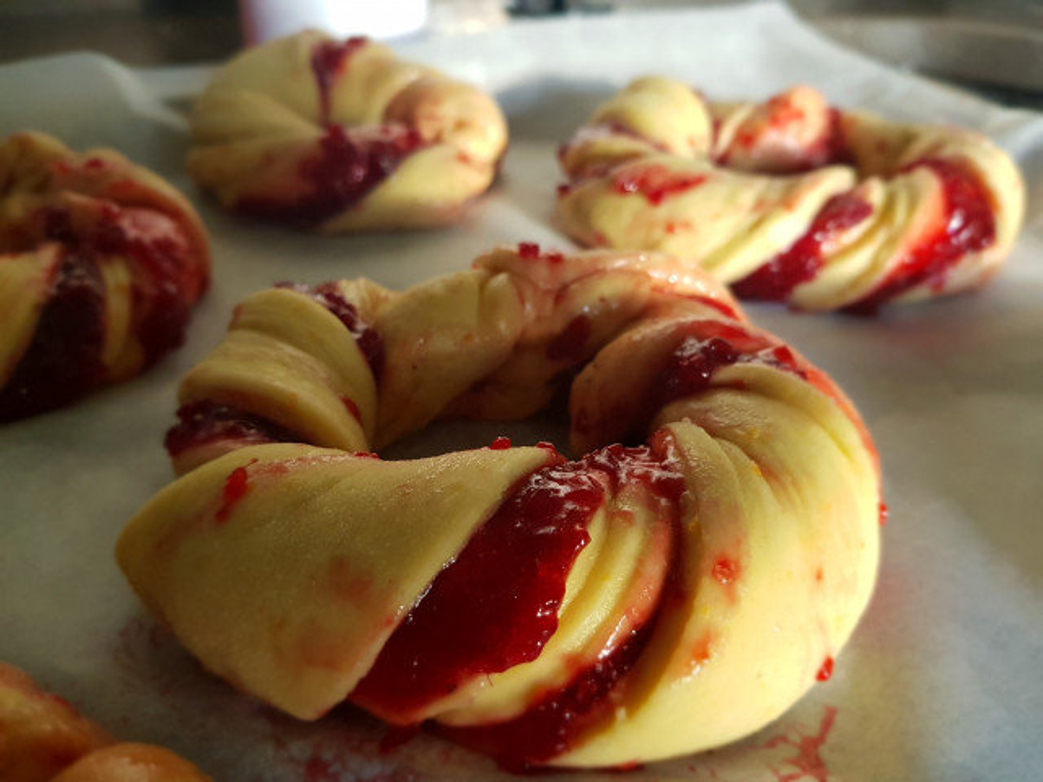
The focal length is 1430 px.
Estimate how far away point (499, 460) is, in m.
0.191
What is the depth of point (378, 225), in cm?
32.9
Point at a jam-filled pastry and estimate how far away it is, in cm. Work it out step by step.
Location: (502, 525)
Endpoints: (157, 499), (874, 525)
Apparent size = √((874 - 157)² + (525 - 499)²) = 717 px
Physical size ≈ 9.6 cm
Depth = focal length × physical size / apparent size = 1430 × 9.6 / 717 = 19.1 cm
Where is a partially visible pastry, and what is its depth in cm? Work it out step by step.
Location: (792, 194)
Endpoints: (561, 162), (1017, 227)
Apparent size = √((1017 - 561)² + (227 - 162)²) = 461 px
Physical size ≈ 9.9 cm
Depth = focal length × physical size / apparent size = 1430 × 9.9 / 461 = 30.7 cm
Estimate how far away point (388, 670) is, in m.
0.182
